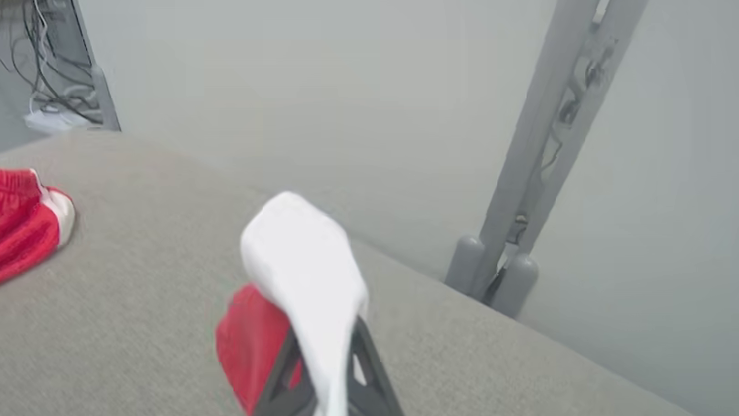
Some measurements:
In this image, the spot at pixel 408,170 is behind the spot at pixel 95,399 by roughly 15.5 in.
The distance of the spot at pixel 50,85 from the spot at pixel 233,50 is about 38.5 in.
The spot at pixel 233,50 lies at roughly 28.6 in from the camera.
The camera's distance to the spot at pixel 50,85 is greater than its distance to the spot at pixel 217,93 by 20.4 in.
